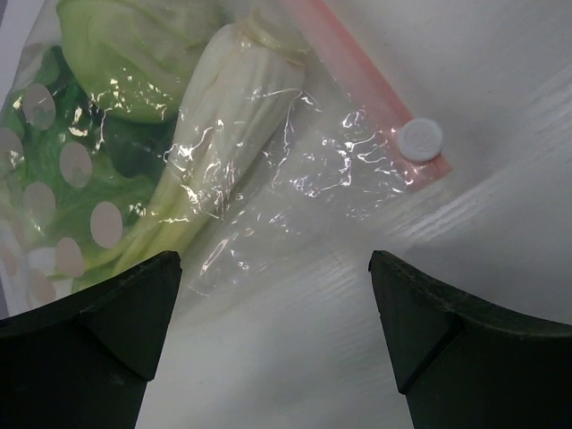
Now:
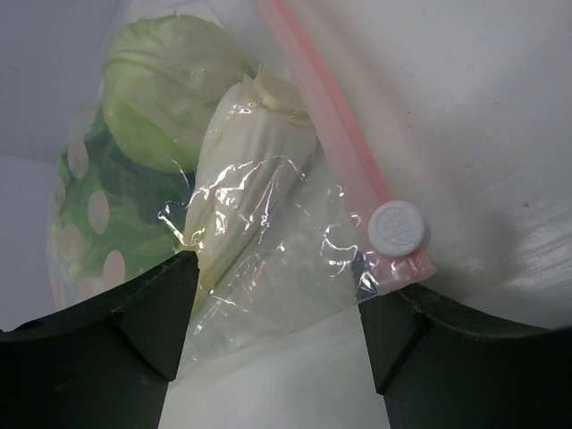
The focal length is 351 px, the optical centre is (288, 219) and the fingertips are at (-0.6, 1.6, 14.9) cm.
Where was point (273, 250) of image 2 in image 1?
[273, 177]
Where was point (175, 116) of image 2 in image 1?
[159, 59]
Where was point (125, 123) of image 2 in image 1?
[102, 67]
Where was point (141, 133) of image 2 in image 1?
[121, 78]
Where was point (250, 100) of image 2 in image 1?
[245, 41]
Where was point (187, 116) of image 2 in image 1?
[171, 60]
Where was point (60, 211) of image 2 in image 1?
[11, 171]
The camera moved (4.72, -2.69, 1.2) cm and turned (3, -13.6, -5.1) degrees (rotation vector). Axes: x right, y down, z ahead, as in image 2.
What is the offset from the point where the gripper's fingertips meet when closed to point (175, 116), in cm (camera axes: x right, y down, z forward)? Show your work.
Same point in image 1: (159, 59)
Lens distortion: small
Corrected for the turn = (159, 59) rotated by (-3, 13.6, 5.1) degrees = (262, 82)
Disparity in x = 262 − 175 = 87 px
Pixels from centre = 262 − 288 = -26 px
Depth = (focal length × move right − pixels from centre × move ahead) ÷ disparity = (351 × 4.72 − (-26) × 1.2) ÷ 87 = (1656.72 − (-31.2)) ÷ 87 = 1687.92 ÷ 87 = 19.4 cm
Right of the camera = (x − centre x) × depth ÷ focal length = (175 − 288) × 19.4 ÷ 351 = -6.2 cm
Down from the camera = (y − centre y) × depth ÷ focal length = (116 − 219) × 19.4 ÷ 351 = -5.7 cm
Offset = (right, down, depth) − fingertips = (-6.2, -5.7, 19.4) − (-0.6, 1.6, 14.9) = (-5.6, -7.3, 4.5) cm
Is that point where the fingertips would close? no
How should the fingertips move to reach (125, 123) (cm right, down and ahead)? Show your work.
Same point in image 1: (102, 67)
Lens distortion: small
Corrected for the turn = (102, 67) rotated by (-3, 13.6, 5.1) degrees = (212, 89)
Disparity in x = 212 − 125 = 87 px
Pixels from centre = 212 − 288 = -76 px
Depth = (focal length × move right − pixels from centre × move ahead) ÷ disparity = (351 × 4.72 − (-76) × 1.2) ÷ 87 = (1656.72 − (-91.2)) ÷ 87 = 1747.92 ÷ 87 = 20.1 cm
Right of the camera = (x − centre x) × depth ÷ focal length = (125 − 288) × 20.1 ÷ 351 = -9.3 cm
Down from the camera = (y − centre y) × depth ÷ focal length = (123 − 219) × 20.1 ÷ 351 = -5.5 cm
Offset = (right, down, depth) − fingertips = (-9.3, -5.5, 20.1) − (-0.6, 1.6, 14.9) = (-8.7, -7.1, 5.2) cm
Is that point where the fingertips would close? no
